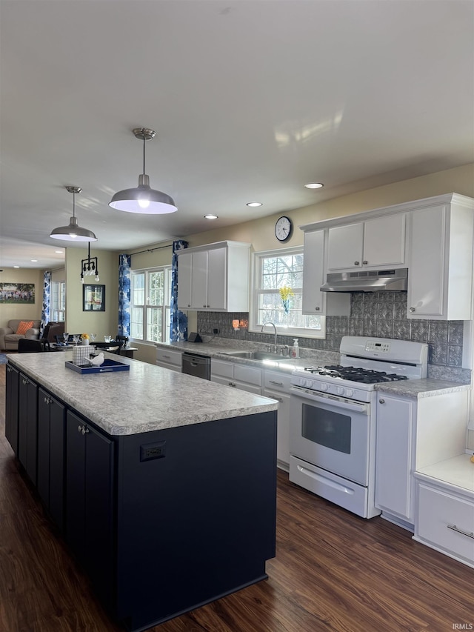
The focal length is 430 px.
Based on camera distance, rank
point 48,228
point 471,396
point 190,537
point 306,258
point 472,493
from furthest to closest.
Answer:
1. point 48,228
2. point 306,258
3. point 471,396
4. point 472,493
5. point 190,537

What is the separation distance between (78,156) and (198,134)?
39.8 inches

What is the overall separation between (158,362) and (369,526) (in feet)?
12.4

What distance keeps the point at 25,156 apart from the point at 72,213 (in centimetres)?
195

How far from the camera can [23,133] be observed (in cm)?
276

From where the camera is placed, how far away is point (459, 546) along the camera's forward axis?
241 cm

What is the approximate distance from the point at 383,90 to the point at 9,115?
2.09 m

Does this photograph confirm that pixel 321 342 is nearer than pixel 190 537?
No

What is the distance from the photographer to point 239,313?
5.39 metres

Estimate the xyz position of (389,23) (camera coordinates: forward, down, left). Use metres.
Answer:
(1.63, -1.12, -0.58)

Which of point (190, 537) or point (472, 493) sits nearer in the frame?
point (190, 537)

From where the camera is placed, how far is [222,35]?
5.63ft

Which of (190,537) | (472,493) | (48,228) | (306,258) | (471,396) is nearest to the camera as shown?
(190,537)

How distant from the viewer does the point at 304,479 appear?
333 centimetres

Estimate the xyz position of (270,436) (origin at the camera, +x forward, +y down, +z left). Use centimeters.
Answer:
(221, 62, -17)

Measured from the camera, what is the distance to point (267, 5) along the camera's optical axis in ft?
5.04

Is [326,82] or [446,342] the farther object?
[446,342]

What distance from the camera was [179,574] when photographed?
191 centimetres

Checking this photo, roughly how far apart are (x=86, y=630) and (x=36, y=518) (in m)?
1.18

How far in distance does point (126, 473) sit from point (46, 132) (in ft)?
7.23

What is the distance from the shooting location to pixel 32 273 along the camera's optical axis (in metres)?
14.1

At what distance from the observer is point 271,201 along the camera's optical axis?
4.27 metres

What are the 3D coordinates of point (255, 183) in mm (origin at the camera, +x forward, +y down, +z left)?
(3693, -1147, -163)
